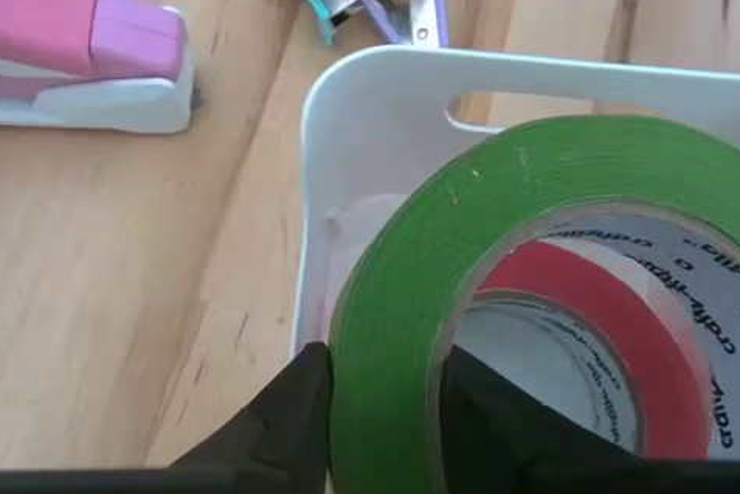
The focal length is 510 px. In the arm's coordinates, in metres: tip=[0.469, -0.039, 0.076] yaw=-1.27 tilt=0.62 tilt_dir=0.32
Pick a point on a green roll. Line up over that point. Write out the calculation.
Green roll: pixel (387, 334)
Where the gripper would land: (381, 363)
Gap right in the image ≈ 0.000 m
Gap up in the image ≈ 0.004 m
Image right, in the arm's axes = (cos(yaw), sin(yaw)) = (cos(-1.27), sin(-1.27)) = (0.296, -0.955)
Image up, in the arm's axes = (-sin(yaw), cos(yaw)) = (0.955, 0.296)
Move = gap right · image right + gap up · image up = 0.000 · (0.296, -0.955) + 0.004 · (0.955, 0.296) = (0.004, 0.001) m
Goal = tip + move = (0.469, -0.039) + (0.004, 0.001) = (0.473, -0.038) m
Distance to move = √(0.004² + 0.001²) = 0.004 m
Lined up before the move (within 0.02 m)? 0.004 < 0.02, so yes
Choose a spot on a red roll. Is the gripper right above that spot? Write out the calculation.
Red roll: pixel (616, 331)
Where the gripper would land: (381, 363)
Gap right in the image ≈ 0.067 m
Gap up in the image ≈ 0.012 m
Image right, in the arm's axes = (cos(yaw), sin(yaw)) = (cos(-1.27), sin(-1.27)) = (0.296, -0.955)
Image up, in the arm's axes = (-sin(yaw), cos(yaw)) = (0.955, 0.296)
Move = gap right · image right + gap up · image up = 0.067 · (0.296, -0.955) + 0.012 · (0.955, 0.296) = (0.031, -0.060) m
Goal = tip + move = (0.469, -0.039) + (0.031, -0.060) = (0.500, -0.099) m
Distance to move = √(0.031² + (-0.060)²) = 0.068 m
Lined up (within 0.02 m)? 0.068 ≥ 0.02, so no
